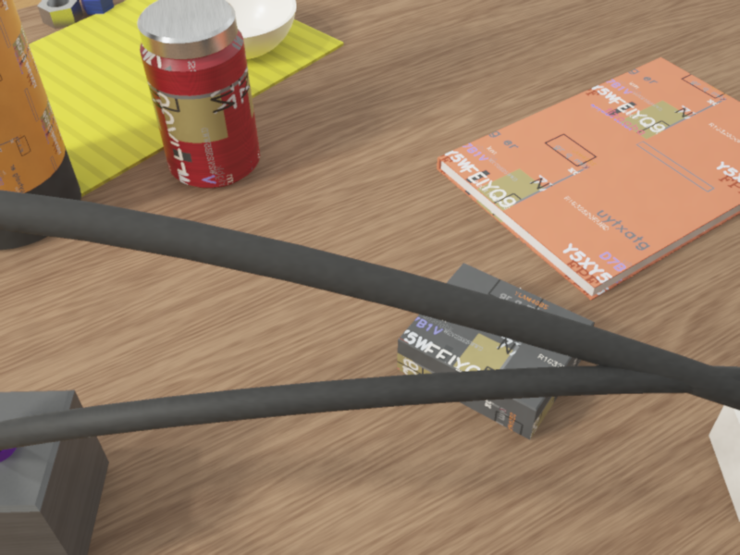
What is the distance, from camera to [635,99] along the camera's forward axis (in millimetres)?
626

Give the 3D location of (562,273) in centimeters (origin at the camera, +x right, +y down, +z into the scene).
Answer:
(12.2, -0.3, 51.4)

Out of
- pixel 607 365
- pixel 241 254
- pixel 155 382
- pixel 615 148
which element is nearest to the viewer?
pixel 241 254

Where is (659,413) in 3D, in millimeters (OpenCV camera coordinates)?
(157, 74, 441)

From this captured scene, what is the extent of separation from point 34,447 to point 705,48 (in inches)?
24.21

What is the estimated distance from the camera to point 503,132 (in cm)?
60.0

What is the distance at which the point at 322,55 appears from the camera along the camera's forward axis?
0.696 meters

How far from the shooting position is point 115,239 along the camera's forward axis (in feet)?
0.787

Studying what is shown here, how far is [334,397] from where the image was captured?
0.251 meters

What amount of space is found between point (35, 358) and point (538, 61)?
0.461 meters

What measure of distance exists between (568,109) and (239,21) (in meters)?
0.304

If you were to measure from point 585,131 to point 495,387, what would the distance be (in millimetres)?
388

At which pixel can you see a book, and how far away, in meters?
(610, 174), 0.564 meters

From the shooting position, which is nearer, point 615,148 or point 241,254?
point 241,254

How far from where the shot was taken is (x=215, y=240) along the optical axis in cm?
24.1

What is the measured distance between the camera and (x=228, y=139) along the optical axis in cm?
54.8

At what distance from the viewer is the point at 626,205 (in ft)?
1.775

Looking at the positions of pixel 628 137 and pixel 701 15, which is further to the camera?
pixel 701 15
